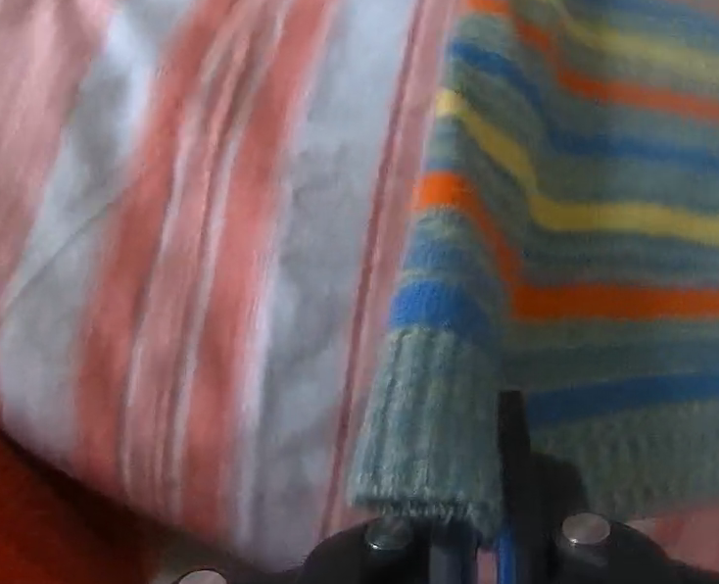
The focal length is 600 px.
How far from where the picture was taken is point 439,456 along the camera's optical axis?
91mm

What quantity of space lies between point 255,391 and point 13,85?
0.127 meters

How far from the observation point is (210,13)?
187 mm

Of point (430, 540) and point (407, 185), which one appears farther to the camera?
point (407, 185)

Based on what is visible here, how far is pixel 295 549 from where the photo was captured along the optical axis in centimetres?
16.5

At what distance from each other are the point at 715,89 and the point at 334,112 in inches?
6.35

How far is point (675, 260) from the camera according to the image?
184mm

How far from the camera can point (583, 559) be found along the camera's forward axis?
0.231ft

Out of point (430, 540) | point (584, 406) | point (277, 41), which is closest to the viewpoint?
point (430, 540)

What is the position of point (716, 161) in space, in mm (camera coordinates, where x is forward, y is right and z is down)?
(199, 135, -50)

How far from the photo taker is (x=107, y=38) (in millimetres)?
178

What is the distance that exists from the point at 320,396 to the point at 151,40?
0.412 ft

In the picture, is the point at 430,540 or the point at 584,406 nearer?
the point at 430,540

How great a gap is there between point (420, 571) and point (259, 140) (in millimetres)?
133

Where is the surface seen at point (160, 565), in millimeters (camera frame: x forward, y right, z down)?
(172, -66, 86)

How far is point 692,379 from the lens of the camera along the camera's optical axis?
0.565ft

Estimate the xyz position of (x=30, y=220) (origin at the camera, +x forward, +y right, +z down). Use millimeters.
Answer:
(161, -99, -19)

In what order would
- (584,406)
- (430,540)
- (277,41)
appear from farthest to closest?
1. (277,41)
2. (584,406)
3. (430,540)

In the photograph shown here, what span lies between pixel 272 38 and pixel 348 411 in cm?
12.0

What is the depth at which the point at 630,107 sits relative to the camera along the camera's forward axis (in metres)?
0.200

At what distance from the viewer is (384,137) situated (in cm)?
18.0

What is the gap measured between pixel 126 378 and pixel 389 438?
0.313 feet
